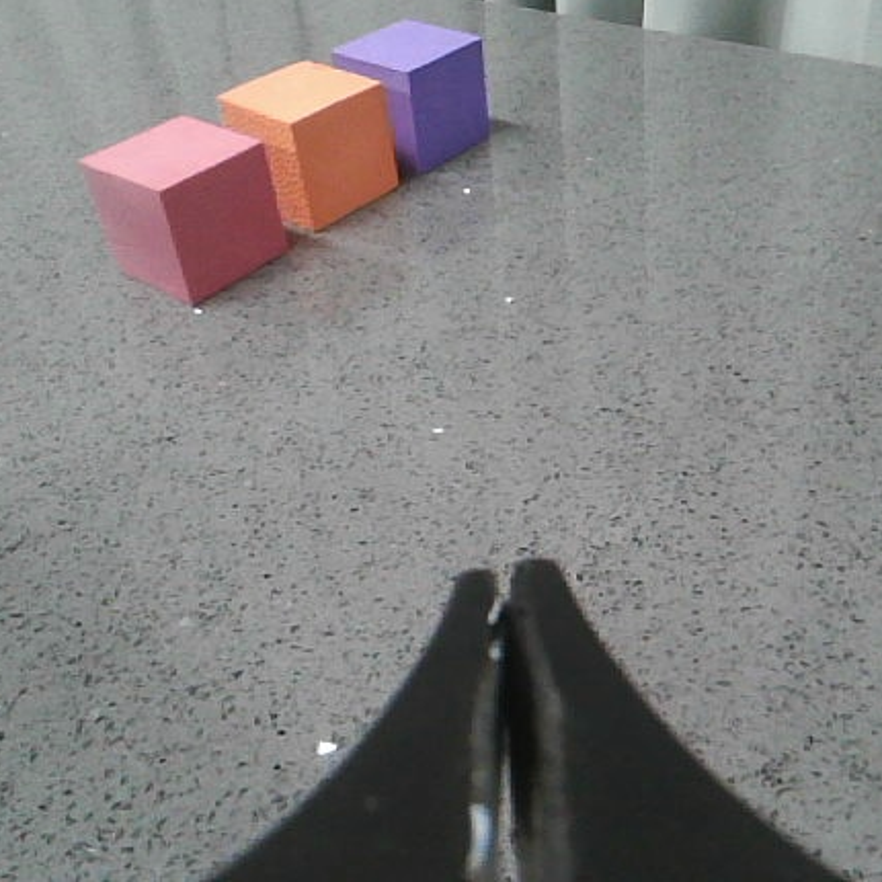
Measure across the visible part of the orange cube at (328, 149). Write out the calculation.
True size ~ 8.2 cm
Edge pixels: (283, 67), (359, 206)
Apparent size = sqrt((359 - 283)**2 + (206 - 67)**2) = 158 px
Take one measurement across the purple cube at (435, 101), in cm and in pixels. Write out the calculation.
True size ~ 8.1 cm
Edge pixels: (392, 24), (462, 150)
Apparent size = sqrt((462 - 392)**2 + (150 - 24)**2) = 144 px
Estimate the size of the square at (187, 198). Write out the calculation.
True size ~ 8.3 cm
Edge pixels: (158, 126), (223, 288)
Apparent size = sqrt((223 - 158)**2 + (288 - 126)**2) = 175 px
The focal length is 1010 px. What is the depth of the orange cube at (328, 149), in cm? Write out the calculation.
Distance = focal length * true size / apparent size = 1010 * 8.2 / 158 = 52.4 cm
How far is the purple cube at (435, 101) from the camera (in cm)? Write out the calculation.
Distance = focal length * true size / apparent size = 1010 * 8.1 / 144 = 56.8 cm
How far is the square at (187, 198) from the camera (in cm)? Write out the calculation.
Distance = focal length * true size / apparent size = 1010 * 8.3 / 175 = 47.9 cm
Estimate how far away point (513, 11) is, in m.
0.771
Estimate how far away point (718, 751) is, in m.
0.274
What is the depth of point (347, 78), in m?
0.522
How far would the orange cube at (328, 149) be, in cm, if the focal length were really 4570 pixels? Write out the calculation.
Distance = focal length * true size / apparent size = 4570 * 8.2 / 158 = 237.2 cm
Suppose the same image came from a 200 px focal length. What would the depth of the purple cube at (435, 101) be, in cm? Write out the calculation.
Distance = focal length * true size / apparent size = 200 * 8.1 / 144 = 11.2 cm
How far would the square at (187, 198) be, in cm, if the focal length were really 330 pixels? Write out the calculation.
Distance = focal length * true size / apparent size = 330 * 8.3 / 175 = 15.7 cm
